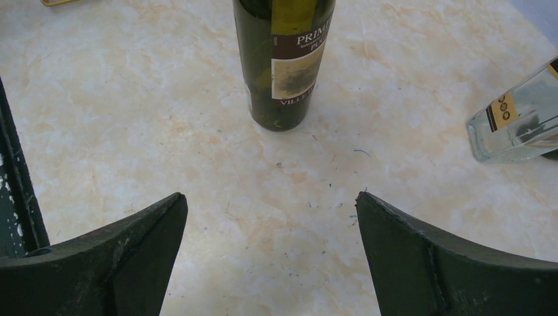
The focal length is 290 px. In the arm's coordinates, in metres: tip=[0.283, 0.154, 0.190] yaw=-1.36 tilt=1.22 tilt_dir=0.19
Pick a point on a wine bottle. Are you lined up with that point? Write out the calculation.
Wine bottle: at (281, 26)
Spot straight below the gripper: (266, 233)
Error right in the picture: about 0.006 m
Error up in the picture: about 0.117 m
Picture right, in the arm's axes = (cos(yaw), sin(yaw)) = (cos(-1.36), sin(-1.36)) = (0.209, -0.978)
Picture up, in the arm's axes = (-sin(yaw), cos(yaw)) = (0.978, 0.209)
Move = error right * picture right + error up * picture up = 0.006 * (0.209, -0.978) + 0.117 * (0.978, 0.209) = (0.116, 0.019) m
Target = tip + move = (0.283, 0.154) + (0.116, 0.019) = (0.399, 0.173) m
Distance to move = sqrt(0.116^2 + 0.019^2) = 0.118 m
Lined up (within 0.02 m)? 0.118 >= 0.02, so no
